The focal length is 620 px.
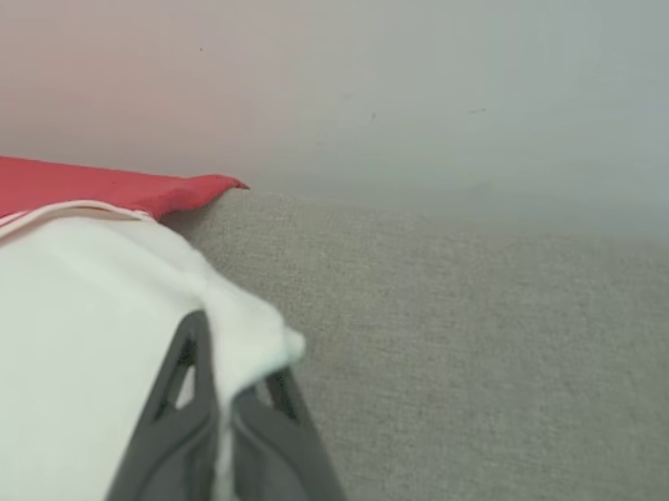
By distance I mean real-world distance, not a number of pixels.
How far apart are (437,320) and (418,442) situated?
65mm

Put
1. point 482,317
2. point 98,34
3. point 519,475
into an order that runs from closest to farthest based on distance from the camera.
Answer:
point 519,475 → point 482,317 → point 98,34

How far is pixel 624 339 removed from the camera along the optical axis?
29.0 cm

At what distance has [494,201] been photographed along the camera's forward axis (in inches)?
20.82

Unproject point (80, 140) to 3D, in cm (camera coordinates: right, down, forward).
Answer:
(-21.8, -9.7, 51.0)

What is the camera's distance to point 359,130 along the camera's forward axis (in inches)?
19.46

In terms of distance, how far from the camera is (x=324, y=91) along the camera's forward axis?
473 mm

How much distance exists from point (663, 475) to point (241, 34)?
0.364 meters

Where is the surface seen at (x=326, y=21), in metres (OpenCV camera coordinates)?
(-0.007, -0.156, 0.439)

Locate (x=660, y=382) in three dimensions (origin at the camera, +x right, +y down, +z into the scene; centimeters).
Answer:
(13.1, 5.5, 27.4)

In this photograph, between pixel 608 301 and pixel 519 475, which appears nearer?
pixel 519 475

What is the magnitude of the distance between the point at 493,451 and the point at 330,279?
10.5cm

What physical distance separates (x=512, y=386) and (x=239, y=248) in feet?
0.458

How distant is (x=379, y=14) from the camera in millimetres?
435

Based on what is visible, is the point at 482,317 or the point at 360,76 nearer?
the point at 482,317

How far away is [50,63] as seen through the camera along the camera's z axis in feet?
1.528

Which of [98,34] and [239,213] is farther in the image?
[98,34]

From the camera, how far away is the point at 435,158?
50.7cm

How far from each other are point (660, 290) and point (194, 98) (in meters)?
0.336

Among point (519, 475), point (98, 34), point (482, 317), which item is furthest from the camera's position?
point (98, 34)

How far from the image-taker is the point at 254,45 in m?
0.451

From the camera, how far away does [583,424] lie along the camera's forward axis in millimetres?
253

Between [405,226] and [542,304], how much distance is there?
7.6 cm
